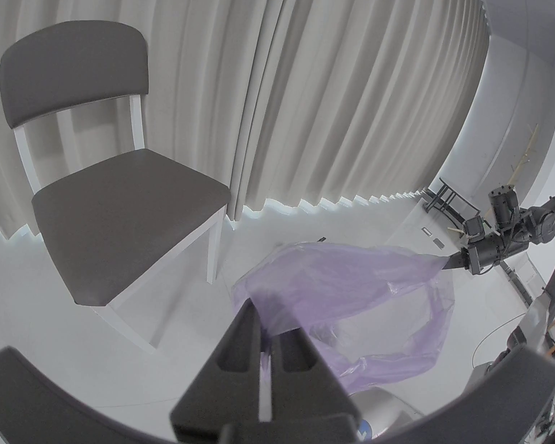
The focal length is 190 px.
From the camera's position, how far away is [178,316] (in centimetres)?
57.2

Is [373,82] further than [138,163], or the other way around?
[373,82]

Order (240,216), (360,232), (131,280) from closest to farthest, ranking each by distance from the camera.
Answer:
(131,280), (240,216), (360,232)

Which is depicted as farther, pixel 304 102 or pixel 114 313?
pixel 304 102

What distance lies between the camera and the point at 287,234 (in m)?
1.05

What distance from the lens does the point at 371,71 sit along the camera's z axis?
2.214ft

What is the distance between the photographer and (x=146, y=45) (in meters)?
0.31

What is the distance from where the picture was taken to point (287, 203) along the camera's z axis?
112.2cm

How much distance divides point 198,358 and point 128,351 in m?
0.23

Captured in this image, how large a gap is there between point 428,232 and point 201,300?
1.90 m

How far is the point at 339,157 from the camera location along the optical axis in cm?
99.2

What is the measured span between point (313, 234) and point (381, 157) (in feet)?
2.56

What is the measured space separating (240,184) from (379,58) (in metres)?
0.91

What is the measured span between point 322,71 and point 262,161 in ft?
1.63

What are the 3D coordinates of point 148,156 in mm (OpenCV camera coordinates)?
(-390, -192, 464)

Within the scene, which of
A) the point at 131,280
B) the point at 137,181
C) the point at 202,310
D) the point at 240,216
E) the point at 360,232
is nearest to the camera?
the point at 131,280

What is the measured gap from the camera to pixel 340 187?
1.22m

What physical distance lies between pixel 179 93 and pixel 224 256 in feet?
2.26

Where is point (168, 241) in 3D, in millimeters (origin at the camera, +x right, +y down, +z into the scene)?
(-194, 39, 301)

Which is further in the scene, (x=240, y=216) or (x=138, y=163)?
(x=240, y=216)

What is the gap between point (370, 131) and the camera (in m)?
0.93

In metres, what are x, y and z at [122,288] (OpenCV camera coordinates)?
(-0.226, 0.107, 0.218)

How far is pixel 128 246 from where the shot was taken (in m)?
0.25
